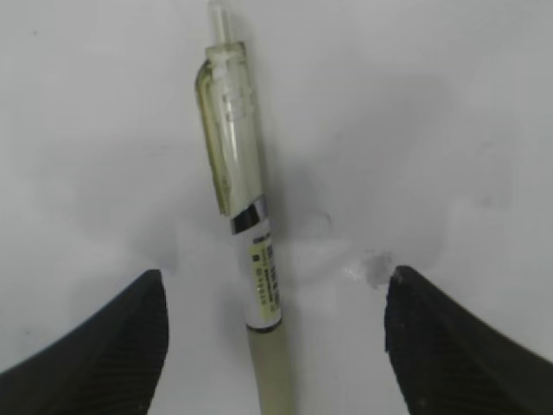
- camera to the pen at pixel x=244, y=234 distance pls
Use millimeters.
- Depth: 125 mm.
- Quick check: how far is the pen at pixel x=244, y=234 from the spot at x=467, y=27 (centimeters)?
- approx 8.4 cm
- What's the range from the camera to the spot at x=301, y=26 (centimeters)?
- Approximately 11.8 cm.
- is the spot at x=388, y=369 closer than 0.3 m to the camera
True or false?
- True
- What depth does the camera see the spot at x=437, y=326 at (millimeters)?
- I'd estimate 87 mm.
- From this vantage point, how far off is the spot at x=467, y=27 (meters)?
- Roughly 0.115 m.
